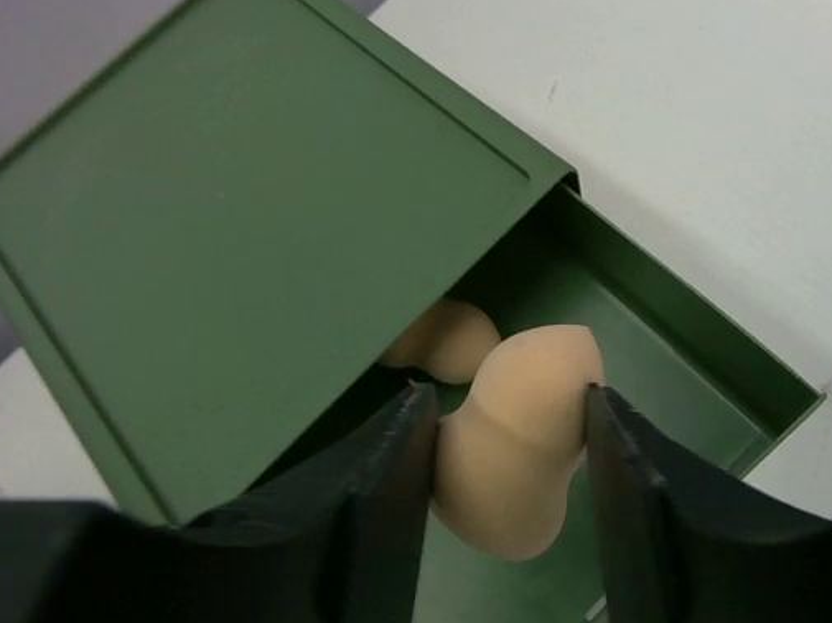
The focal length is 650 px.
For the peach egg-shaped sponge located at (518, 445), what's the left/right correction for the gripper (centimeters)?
0.2 cm to the right
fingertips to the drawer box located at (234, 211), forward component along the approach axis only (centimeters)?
10.3 cm
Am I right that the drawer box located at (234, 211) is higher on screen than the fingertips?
yes
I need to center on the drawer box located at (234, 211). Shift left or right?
left
